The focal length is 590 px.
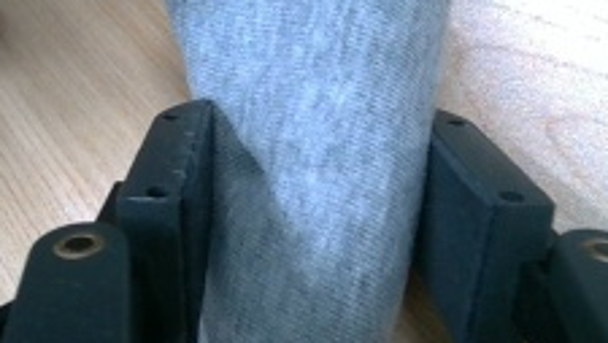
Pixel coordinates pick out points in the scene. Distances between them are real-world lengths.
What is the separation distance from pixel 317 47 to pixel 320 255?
0.093 ft

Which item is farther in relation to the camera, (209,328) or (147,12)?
(147,12)

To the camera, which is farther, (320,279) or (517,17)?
(517,17)

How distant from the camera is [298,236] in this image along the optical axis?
79 millimetres

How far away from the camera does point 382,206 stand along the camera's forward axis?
7.9 centimetres

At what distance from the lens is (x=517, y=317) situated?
0.236 feet

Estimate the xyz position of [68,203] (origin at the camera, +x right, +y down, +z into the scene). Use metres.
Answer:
(-0.055, 0.008, 0.135)

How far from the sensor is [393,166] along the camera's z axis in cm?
8.0

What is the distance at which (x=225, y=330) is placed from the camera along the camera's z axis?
8.3 centimetres

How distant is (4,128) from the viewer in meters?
0.147

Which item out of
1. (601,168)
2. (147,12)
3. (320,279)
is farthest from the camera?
(147,12)

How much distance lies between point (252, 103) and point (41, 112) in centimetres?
8.4

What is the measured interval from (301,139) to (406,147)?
0.047 feet

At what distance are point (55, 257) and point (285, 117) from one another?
36mm

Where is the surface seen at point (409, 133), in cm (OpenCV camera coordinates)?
(1.4, -0.5, 8.1)

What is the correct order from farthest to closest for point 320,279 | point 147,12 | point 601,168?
point 147,12
point 601,168
point 320,279

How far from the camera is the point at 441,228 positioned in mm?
81

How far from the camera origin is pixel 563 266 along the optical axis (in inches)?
2.59

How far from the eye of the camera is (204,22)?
9.0cm

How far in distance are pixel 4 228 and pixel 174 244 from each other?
0.304 feet

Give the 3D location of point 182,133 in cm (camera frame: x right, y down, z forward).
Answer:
(-1.7, -0.5, 8.3)

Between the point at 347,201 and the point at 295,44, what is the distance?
0.075 ft

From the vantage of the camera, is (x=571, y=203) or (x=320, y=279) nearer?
(x=320, y=279)
